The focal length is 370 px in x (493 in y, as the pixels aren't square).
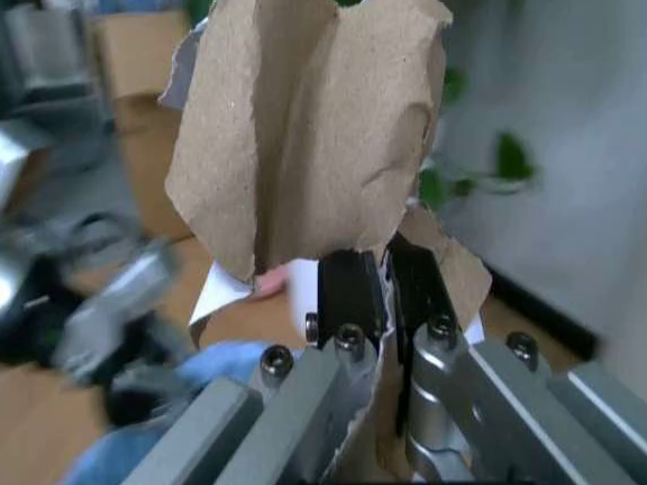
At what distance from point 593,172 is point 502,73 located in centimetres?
27.3

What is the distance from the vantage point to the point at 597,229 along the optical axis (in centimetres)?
77.0

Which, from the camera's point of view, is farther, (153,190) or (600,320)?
(153,190)

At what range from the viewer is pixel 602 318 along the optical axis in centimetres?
79.0

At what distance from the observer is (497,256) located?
1001 mm

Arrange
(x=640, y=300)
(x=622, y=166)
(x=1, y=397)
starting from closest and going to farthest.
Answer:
(x=640, y=300)
(x=622, y=166)
(x=1, y=397)

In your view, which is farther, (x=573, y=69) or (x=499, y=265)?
(x=499, y=265)

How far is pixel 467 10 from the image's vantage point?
0.924 meters

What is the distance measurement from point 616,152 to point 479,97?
334 mm

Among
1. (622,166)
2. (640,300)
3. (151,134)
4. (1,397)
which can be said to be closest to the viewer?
(640,300)

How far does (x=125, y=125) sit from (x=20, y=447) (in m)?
0.666

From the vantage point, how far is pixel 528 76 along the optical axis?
0.832 metres

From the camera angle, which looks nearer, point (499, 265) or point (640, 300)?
point (640, 300)

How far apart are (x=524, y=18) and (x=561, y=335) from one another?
574 millimetres

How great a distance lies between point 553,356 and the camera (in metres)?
0.832

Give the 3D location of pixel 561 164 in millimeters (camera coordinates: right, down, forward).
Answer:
(545, -134, 811)

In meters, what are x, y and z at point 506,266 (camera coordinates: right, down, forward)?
(0.503, 0.049, 0.982)

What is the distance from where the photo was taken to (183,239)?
4.241 feet

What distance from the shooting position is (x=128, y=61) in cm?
102.5

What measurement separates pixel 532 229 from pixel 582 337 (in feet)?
0.714

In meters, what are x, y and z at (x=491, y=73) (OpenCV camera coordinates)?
(0.429, -0.324, 0.907)

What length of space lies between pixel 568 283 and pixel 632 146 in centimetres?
26.5

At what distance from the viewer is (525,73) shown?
838 millimetres
